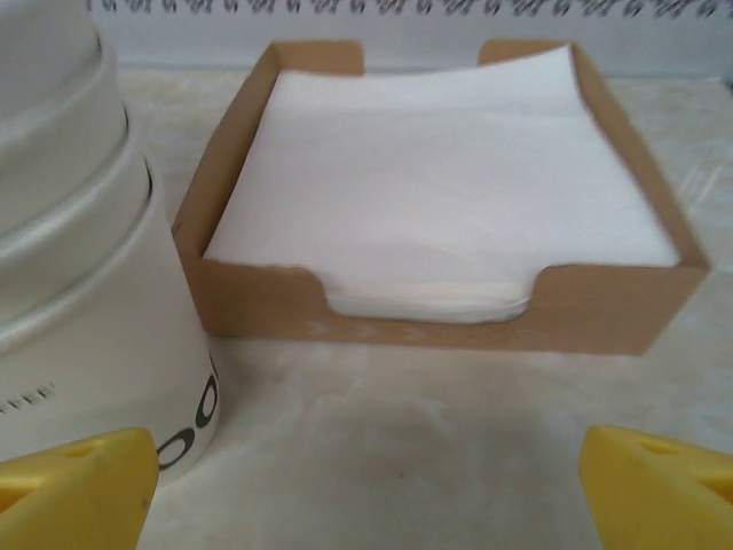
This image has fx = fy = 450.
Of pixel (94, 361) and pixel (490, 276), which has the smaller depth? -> pixel (94, 361)
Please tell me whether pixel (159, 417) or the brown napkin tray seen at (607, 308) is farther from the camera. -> brown napkin tray seen at (607, 308)
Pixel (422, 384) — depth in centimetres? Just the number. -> 19.6
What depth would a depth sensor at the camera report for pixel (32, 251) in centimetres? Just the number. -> 8.0
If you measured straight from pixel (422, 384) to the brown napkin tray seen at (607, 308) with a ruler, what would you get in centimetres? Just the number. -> 8.2
